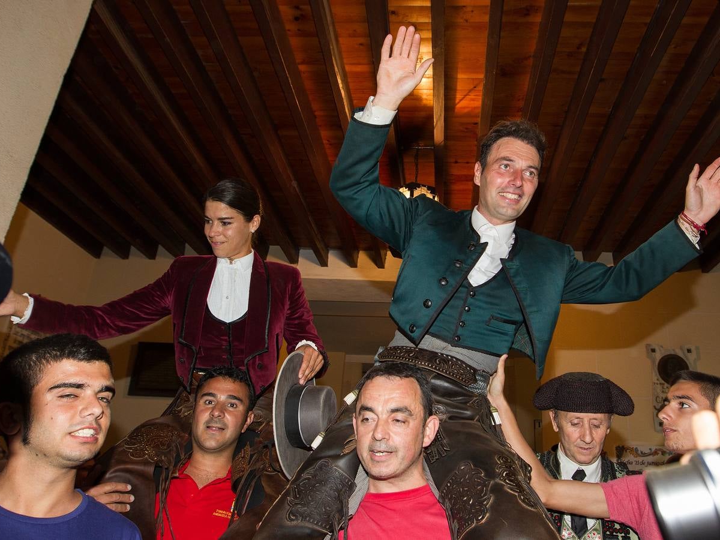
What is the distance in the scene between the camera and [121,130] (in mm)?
5200

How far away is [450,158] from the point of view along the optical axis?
5.32 meters

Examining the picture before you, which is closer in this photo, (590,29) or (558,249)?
(558,249)

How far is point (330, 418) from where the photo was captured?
208cm

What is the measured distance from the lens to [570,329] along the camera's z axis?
6640 millimetres

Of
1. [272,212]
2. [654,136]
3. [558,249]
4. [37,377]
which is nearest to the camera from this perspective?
[37,377]

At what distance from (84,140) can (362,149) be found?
4.51 m

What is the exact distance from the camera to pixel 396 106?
68.6 inches

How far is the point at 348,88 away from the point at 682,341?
15.2ft

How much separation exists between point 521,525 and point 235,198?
5.78 ft

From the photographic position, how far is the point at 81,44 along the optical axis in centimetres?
434

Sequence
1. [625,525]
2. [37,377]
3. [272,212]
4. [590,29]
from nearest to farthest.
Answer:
[37,377] < [625,525] < [590,29] < [272,212]

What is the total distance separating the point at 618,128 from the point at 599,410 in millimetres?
2499

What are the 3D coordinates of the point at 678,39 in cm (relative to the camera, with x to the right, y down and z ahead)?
(202, -146, 388)

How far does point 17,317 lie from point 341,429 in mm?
1190

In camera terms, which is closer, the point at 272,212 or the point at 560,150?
the point at 560,150

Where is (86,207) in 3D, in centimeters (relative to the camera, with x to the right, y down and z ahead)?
(-290, -66, 664)

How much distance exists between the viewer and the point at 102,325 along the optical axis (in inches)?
96.7

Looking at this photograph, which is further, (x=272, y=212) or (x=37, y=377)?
(x=272, y=212)

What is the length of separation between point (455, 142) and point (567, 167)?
3.17 feet

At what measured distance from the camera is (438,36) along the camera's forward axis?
3666 mm

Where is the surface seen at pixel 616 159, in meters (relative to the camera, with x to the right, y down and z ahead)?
(2.16, -0.93, 5.17)

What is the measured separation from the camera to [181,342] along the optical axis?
253 centimetres
